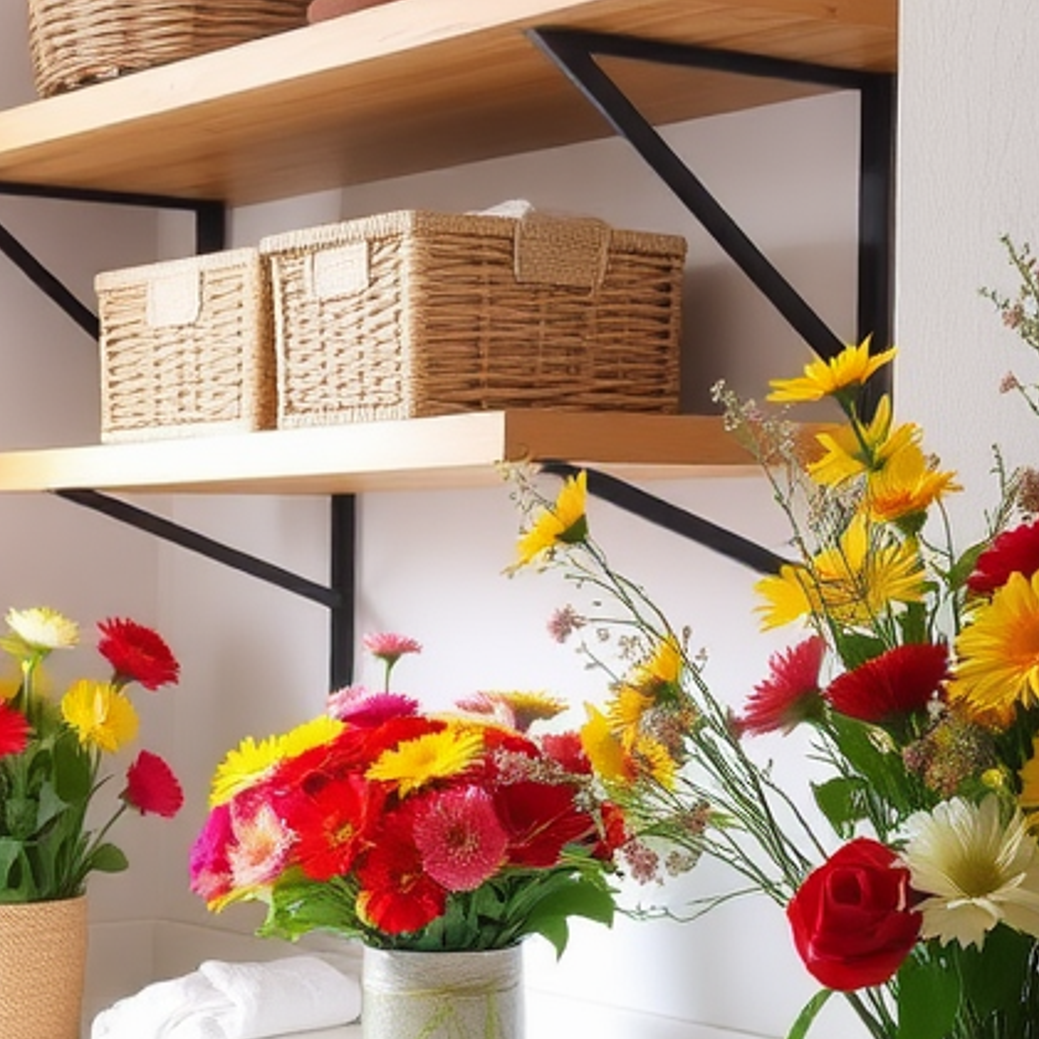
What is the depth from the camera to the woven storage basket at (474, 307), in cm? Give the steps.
Opposite edges: (272, 323), (682, 306)
True span parallel to the image plane: about 34.6 cm
Span in pixels = sqrt((682 - 272)^2 + (323 - 306)^2) = 410 px
Focal length: about 2820 px
Distance = focal length * true span / span in pixels = 2820 * 34.6 / 410 = 238.0 cm
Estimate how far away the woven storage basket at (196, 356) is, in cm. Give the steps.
Opposite edges: (183, 258), (183, 436)
True span parallel to the image plane: about 17.2 cm
Span in pixels = 436 - 258 = 178 px
Distance = focal length * true span / span in pixels = 2820 * 17.2 / 178 = 272.5 cm
